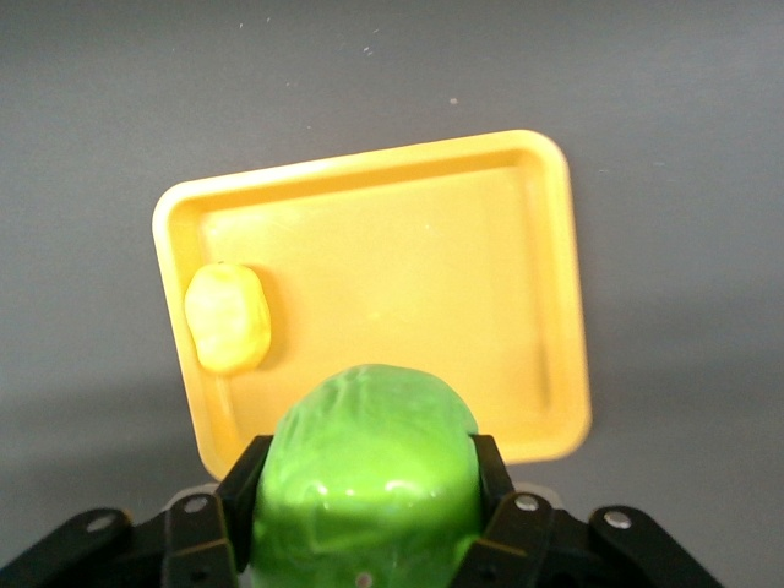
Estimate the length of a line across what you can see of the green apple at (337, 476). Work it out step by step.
True span ≈ 5.9 cm
Endpoints: (261, 476), (478, 476)
Span in the image = 478 − 261 = 217 px
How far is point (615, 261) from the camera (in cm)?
38.9
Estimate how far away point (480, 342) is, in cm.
39.8
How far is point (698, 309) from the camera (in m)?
0.391
